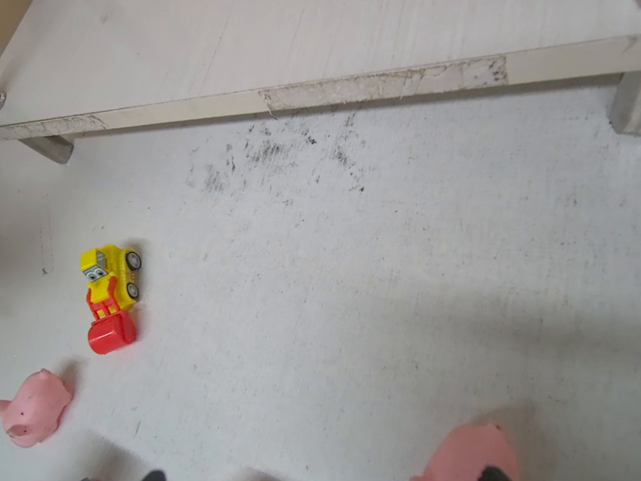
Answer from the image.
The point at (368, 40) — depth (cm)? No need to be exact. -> 20
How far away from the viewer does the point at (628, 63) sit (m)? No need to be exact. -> 0.15
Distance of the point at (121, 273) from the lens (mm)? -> 279
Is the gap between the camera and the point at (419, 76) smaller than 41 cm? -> yes
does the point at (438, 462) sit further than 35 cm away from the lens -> no
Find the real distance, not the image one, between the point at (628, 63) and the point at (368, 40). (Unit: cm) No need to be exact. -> 11
